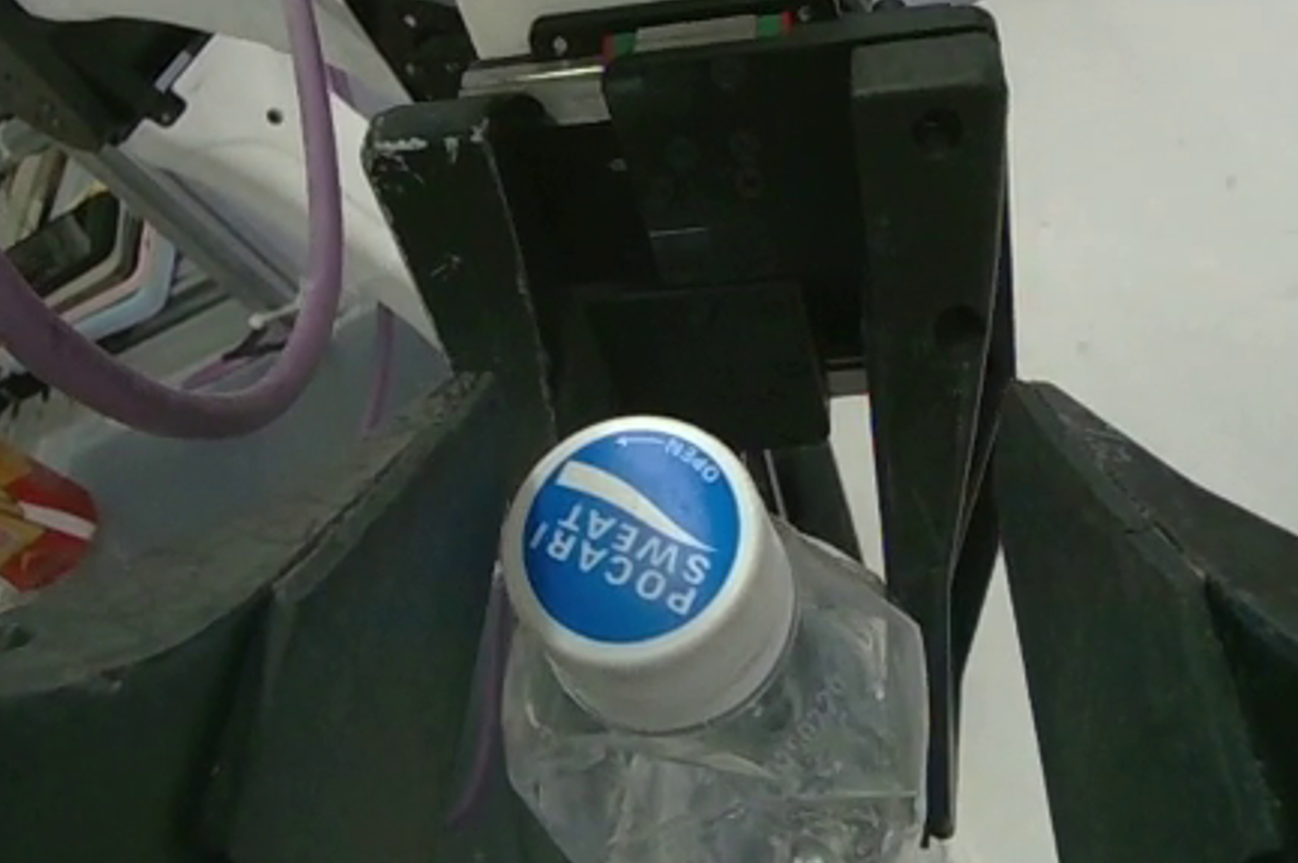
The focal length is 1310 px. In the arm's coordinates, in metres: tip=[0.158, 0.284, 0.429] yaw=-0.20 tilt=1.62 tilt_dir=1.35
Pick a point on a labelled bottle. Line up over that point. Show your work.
Labelled bottle: pixel (714, 663)
Spot straight below the gripper: (888, 590)
Error right in the image ≈ -0.009 m
Error up in the image ≈ -0.024 m
Image right, in the arm's axes = (cos(yaw), sin(yaw)) = (cos(-0.20), sin(-0.20)) = (0.980, -0.199)
Image up, in the arm's axes = (-sin(yaw), cos(yaw)) = (0.199, 0.980)
Move = error right × image right + error up × image up = -0.009 × (0.980, -0.199) + (-0.024) × (0.199, 0.980) = (-0.014, -0.022) m
New position = tip + move = (0.158, 0.284) + (-0.014, -0.022) = (0.144, 0.262) m
Length of the move = √((-0.014)² + (-0.022)²) = 0.026 m
Lined up already (within 0.02 m)? 0.026 ≥ 0.02, so no
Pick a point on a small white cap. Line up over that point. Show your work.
Small white cap: pixel (646, 561)
Spot straight below the gripper: (888, 590)
Error right in the image ≈ -0.013 m
Error up in the image ≈ -0.017 m (measured parallel to the ground, though from here the point appears above the landing spot)
Image right, in the arm's axes = (cos(yaw), sin(yaw)) = (cos(-0.20), sin(-0.20)) = (0.980, -0.199)
Image up, in the arm's axes = (-sin(yaw), cos(yaw)) = (0.199, 0.980)
Move = error right × image right + error up × image up = -0.013 × (0.980, -0.199) + (-0.017) × (0.199, 0.980) = (-0.016, -0.014) m
New position = tip + move = (0.158, 0.284) + (-0.016, -0.014) = (0.142, 0.270) m
Length of the move = √((-0.016)² + (-0.014)²) = 0.021 m
Lined up already (within 0.02 m)? 0.021 ≥ 0.02, so no
